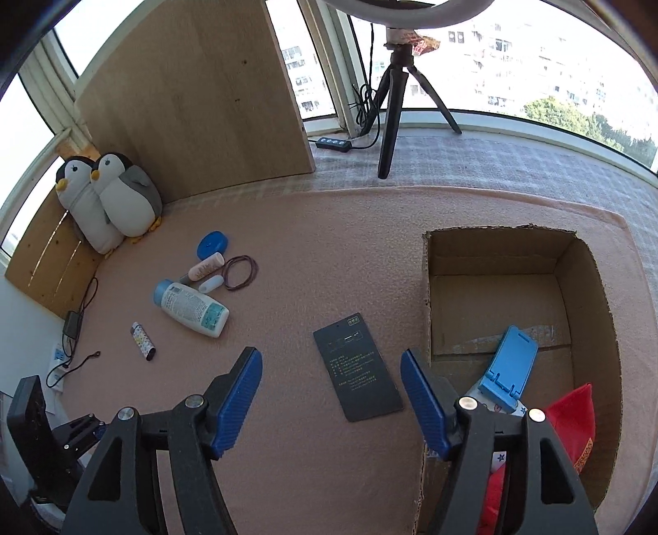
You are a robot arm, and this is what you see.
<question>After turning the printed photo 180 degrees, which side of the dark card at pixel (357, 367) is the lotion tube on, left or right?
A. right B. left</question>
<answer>A. right</answer>
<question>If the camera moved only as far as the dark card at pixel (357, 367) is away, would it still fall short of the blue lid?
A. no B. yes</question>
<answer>B. yes</answer>
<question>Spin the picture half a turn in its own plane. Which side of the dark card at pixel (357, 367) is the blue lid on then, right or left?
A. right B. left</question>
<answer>A. right</answer>
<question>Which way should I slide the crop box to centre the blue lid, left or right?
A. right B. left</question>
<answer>B. left</answer>
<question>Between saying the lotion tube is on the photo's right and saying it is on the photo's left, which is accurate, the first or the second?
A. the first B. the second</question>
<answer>B. the second</answer>
